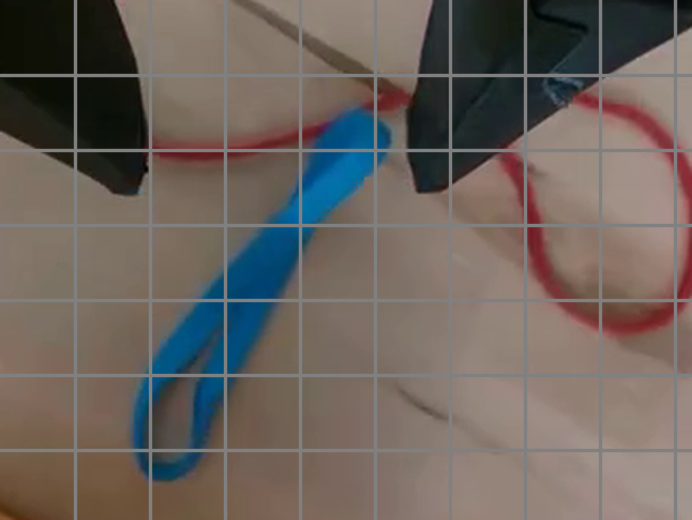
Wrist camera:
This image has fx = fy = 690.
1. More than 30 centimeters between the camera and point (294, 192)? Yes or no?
no
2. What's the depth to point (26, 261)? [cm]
13.4
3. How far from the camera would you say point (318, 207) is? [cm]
13.9
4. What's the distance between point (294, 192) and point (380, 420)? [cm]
5.0
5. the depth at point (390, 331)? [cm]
14.5
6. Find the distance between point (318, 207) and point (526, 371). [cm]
5.7
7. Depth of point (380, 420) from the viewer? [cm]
14.4
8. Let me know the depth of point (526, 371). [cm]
14.9
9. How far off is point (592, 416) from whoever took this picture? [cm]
15.1
